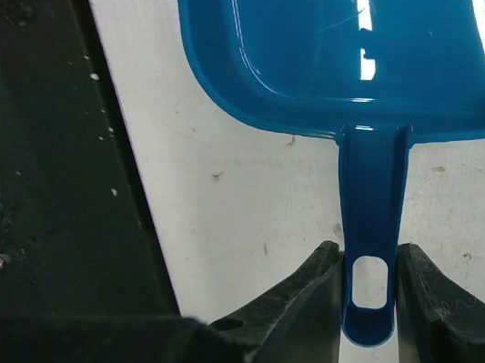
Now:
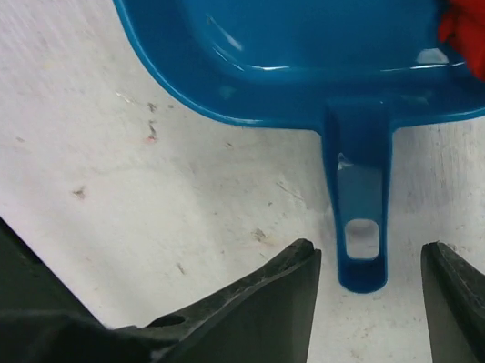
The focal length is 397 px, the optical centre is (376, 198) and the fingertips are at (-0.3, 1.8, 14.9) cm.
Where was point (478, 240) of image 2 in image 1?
out of view
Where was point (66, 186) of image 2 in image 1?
[209, 169]
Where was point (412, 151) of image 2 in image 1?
[459, 181]
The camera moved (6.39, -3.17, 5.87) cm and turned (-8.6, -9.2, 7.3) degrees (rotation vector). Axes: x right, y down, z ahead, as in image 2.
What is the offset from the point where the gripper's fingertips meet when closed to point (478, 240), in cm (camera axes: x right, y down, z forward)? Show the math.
Same point in image 1: out of view, so can't triangulate
Estimated depth ≈ 17.3 cm
Right of the camera = (x - centre x) · depth / focal length = (478 - 376) · 17.3 / 397 = 4.4 cm
Down from the camera = (y - centre y) · depth / focal length = (240 - 198) · 17.3 / 397 = 1.8 cm
Offset = (right, down, depth) - fingertips = (4.4, 1.8, 17.3) - (-0.3, 1.8, 14.9) = (4.7, 0.0, 2.4) cm
If I closed now, would that point be between the fingertips? no
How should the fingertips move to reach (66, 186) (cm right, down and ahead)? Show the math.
Same point in image 1: (209, 169)
Lens distortion: small
Corrected for the turn = (209, 169) rotated by (8.6, 9.2, -7.3) degrees = (272, 128)
Disparity in x = 272 - 66 = 206 px
Pixels from centre = 272 - 376 = -104 px
Depth = (focal length · move right - pixels from centre · move ahead) / disparity = (397 · 6.39 - (-104) · 5.87) / 206 = (2536.83 - (-610.48)) / 206 = 3147.31 / 206 = 15.3 cm
Right of the camera ≈ -12.1 cm
Down from the camera ≈ -0.5 cm
Offset = (right, down, depth) - fingertips = (-12.1, -0.5, 15.3) - (-0.3, 1.8, 14.9) = (-11.8, -2.3, 0.4) cm
If I closed now, would that point be between the fingertips? no
